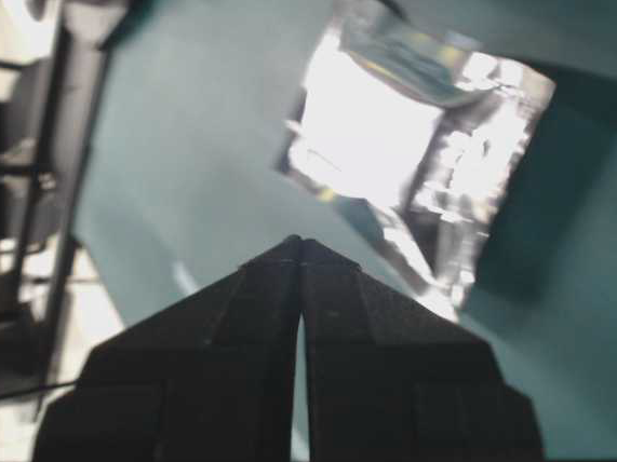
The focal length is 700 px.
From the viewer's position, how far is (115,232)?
66.7 cm

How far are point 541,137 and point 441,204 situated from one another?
0.06 metres

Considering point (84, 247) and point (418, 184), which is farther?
point (84, 247)

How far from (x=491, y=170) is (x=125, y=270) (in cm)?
41.9

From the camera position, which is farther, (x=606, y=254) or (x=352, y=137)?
(x=352, y=137)

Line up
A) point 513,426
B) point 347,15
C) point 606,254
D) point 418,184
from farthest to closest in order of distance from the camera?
point 347,15 > point 418,184 > point 606,254 > point 513,426

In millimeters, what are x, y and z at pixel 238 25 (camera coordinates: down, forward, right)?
(-146, 500, -50)

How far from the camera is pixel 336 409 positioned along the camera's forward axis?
0.08 m

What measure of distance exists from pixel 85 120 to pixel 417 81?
1.567 ft

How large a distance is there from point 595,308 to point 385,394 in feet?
0.71

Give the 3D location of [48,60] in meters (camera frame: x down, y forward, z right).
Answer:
(-0.198, 0.817, -0.302)

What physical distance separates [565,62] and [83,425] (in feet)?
0.86

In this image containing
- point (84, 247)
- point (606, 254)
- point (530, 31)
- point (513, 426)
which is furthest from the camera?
point (84, 247)

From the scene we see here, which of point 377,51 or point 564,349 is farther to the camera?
point 377,51

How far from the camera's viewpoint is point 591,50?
277mm

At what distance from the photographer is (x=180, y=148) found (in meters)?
0.56

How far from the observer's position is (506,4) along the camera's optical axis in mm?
313

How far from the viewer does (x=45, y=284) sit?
32.47 inches

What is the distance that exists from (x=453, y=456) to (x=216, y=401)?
2.8 centimetres

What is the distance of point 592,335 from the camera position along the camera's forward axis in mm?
269

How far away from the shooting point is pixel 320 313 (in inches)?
4.09

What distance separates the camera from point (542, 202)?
290 millimetres

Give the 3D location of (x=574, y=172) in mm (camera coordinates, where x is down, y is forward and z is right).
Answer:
(-23, 280, 106)
